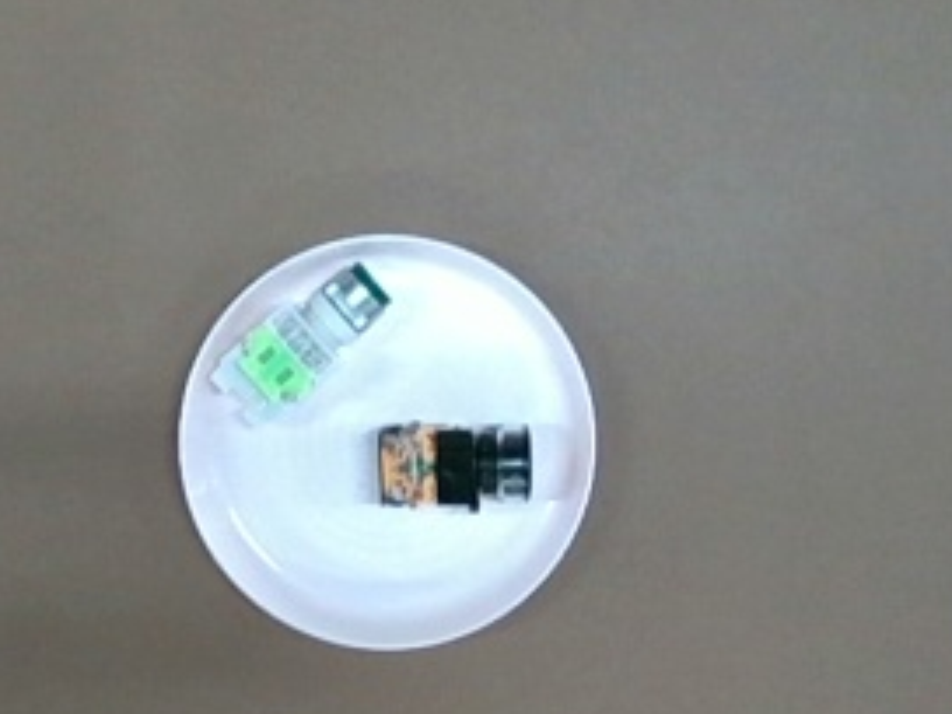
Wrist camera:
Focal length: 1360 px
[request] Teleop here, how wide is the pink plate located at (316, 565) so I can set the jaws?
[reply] 18.6 cm.
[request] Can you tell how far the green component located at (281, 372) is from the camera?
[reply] 58.5 cm.
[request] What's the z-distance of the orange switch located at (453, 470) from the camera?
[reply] 59.0 cm.
